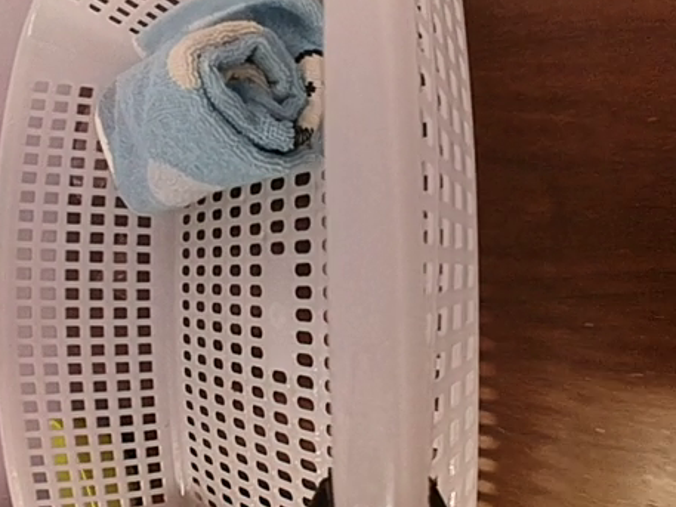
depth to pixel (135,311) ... 278 millimeters.
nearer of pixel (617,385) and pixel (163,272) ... Pixel (617,385).
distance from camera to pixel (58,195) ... 250 millimeters.
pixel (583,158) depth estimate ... 147 millimeters.
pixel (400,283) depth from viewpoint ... 69 millimeters.
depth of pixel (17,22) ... 419 millimeters.
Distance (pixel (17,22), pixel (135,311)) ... 381 millimeters.
